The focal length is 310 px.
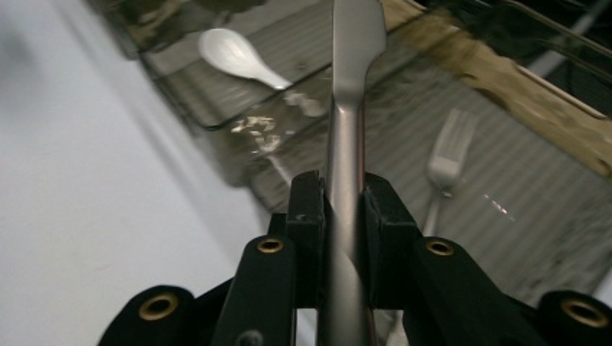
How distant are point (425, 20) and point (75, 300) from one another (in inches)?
12.44

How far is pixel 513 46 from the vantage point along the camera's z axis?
271 mm

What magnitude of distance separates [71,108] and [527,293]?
0.394 meters

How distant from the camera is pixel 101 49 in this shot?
0.328m

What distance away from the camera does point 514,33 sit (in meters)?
0.266

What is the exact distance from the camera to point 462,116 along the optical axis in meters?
0.283

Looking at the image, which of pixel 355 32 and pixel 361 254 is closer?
pixel 361 254

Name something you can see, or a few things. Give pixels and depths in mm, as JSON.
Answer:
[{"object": "metal table knife", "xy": [352, 65], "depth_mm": 153}, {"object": "fork", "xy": [448, 163], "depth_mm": 256}, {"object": "white spoon", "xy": [235, 55], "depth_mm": 300}]

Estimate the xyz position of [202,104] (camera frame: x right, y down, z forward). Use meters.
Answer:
(-0.094, -0.063, 0.287)

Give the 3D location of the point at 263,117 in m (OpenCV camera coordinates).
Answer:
(-0.027, -0.035, 0.198)

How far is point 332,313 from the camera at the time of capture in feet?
0.253

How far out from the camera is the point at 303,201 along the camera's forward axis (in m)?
0.087

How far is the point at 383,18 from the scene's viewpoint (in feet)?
0.537

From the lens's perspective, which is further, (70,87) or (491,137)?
(70,87)

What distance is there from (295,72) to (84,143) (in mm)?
198

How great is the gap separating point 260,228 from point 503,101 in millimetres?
248

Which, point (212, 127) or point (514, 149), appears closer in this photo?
point (212, 127)

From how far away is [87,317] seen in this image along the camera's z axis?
0.655ft
